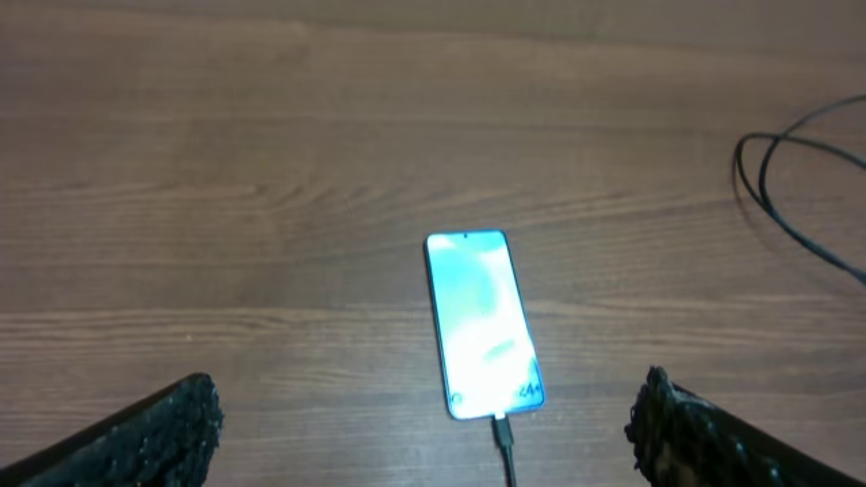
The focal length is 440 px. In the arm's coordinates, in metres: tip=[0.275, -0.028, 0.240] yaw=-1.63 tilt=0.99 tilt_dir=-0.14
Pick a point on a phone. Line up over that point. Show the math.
Phone: pixel (491, 371)
Spot straight below the gripper: (385, 467)
Offset right in the picture ≈ 0.076 m
Offset up in the picture ≈ 0.068 m
Picture right, in the arm's axes = (cos(yaw), sin(yaw)) = (cos(-1.63), sin(-1.63)) = (-0.059, -0.998)
Picture up, in the arm's axes = (-sin(yaw), cos(yaw)) = (0.998, -0.059)
Move = offset right · picture right + offset up · picture up = 0.076 · (-0.059, -0.998) + 0.068 · (0.998, -0.059) = (0.063, -0.080) m
Goal = tip + move = (0.275, -0.028) + (0.063, -0.080) = (0.338, -0.108) m
Length of the move = √(0.063² + (-0.080)²) = 0.102 m
Lined up before the move (within 0.02 m)? 0.102 ≥ 0.02, so no
